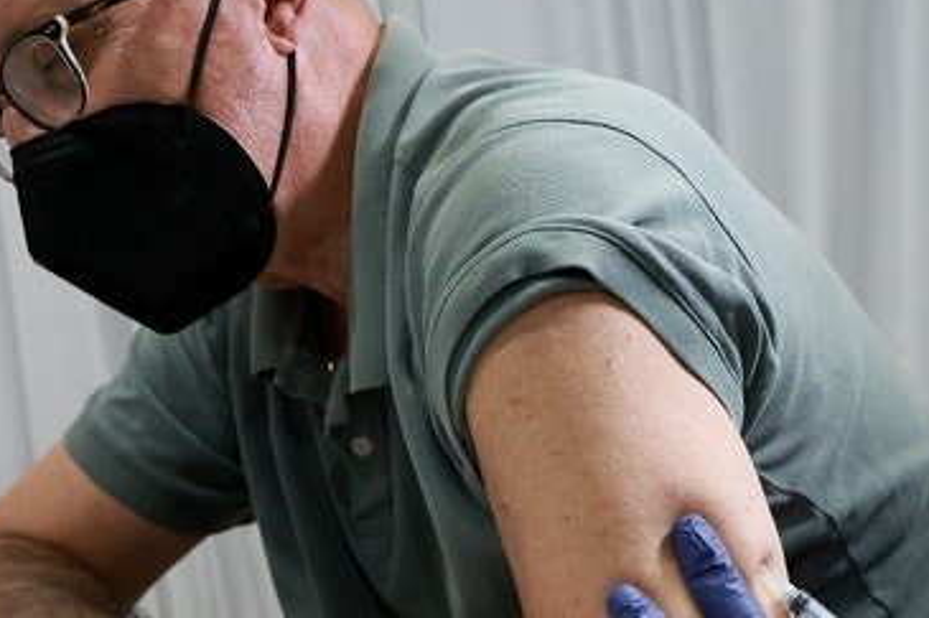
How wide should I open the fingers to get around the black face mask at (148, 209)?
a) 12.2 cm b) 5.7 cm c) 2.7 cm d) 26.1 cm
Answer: a) 12.2 cm
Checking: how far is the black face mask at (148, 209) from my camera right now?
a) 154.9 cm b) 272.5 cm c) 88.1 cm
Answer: c) 88.1 cm
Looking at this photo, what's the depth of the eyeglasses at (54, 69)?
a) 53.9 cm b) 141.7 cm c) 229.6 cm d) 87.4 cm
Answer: d) 87.4 cm
